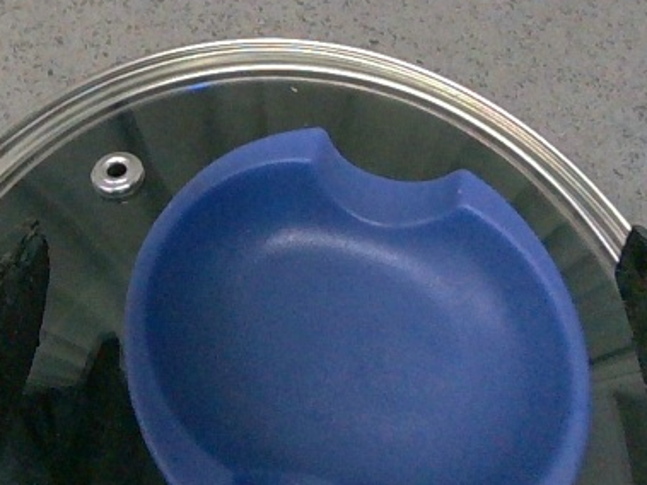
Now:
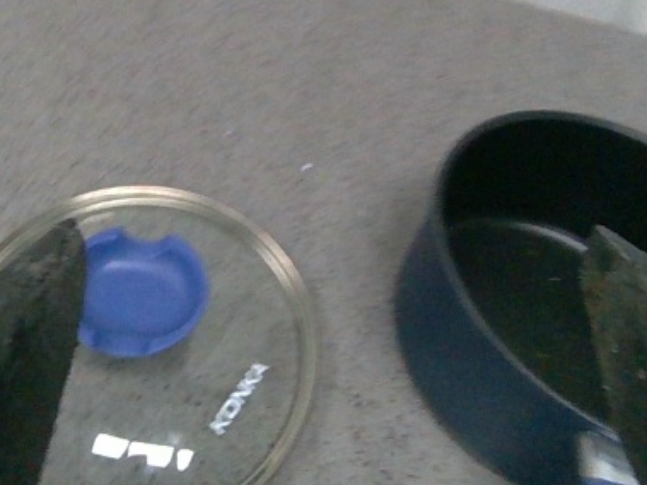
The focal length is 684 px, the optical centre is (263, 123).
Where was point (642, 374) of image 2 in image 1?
on the gripper
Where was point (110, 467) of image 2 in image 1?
out of view
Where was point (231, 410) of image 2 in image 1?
out of view
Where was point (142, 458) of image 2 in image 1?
out of view
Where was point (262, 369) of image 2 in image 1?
out of view
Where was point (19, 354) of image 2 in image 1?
on the gripper
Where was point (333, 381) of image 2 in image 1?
out of view
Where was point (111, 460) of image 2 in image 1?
out of view
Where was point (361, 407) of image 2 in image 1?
out of view
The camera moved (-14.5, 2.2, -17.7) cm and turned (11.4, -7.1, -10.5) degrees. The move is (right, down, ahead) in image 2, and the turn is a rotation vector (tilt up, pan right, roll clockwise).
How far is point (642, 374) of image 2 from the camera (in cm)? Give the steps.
Same point in image 1: it moves with the camera, so can't triangulate
Depth ≈ 8.3 cm
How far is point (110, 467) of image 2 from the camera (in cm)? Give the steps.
Same point in image 1: out of view, so can't triangulate
Depth ≈ 27.1 cm
